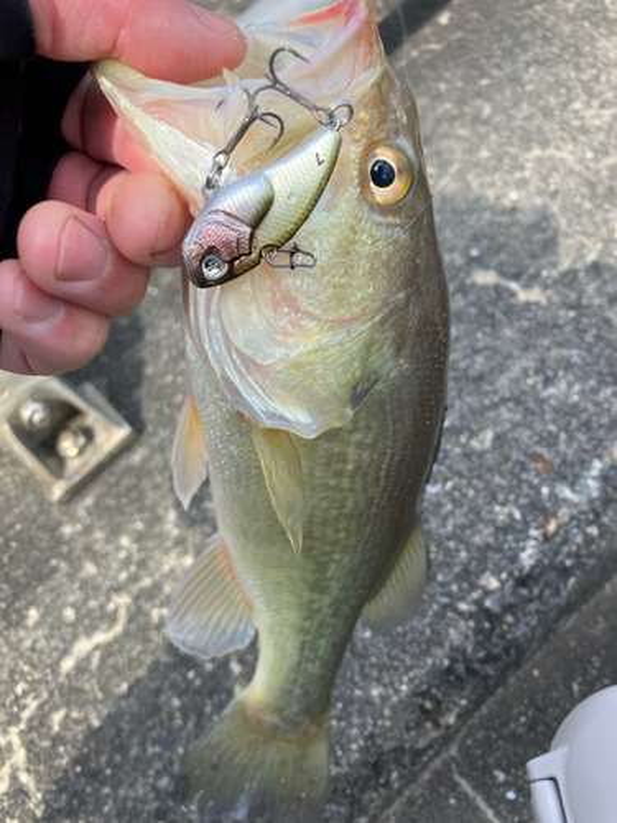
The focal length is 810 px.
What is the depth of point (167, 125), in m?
0.197
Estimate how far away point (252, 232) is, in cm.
18.4
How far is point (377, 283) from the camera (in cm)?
21.9
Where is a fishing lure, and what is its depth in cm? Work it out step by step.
Location: (264, 195)
Edges: (206, 287), (306, 61)
Size in pixels = √((306 − 206)² + (287 − 61)²) = 247 px
True size ≈ 5.6 cm
Depth = focal length × true size ÷ size in pixels = 810 × 5.6 ÷ 247 = 18.4 cm
